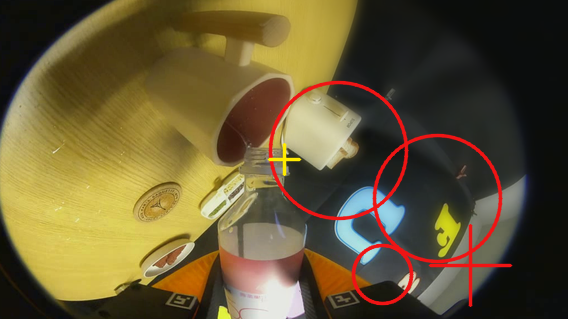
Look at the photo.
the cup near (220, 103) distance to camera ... 7 cm
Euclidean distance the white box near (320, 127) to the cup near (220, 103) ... 36 cm
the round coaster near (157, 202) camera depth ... 21 cm
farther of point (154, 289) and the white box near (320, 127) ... the white box near (320, 127)
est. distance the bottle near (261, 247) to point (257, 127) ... 9 cm
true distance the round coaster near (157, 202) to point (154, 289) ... 20 cm
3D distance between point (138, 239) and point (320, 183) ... 63 cm
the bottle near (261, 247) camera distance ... 9 cm
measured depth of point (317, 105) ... 41 cm
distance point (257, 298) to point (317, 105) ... 42 cm
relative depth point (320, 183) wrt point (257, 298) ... 62 cm
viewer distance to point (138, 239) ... 21 cm
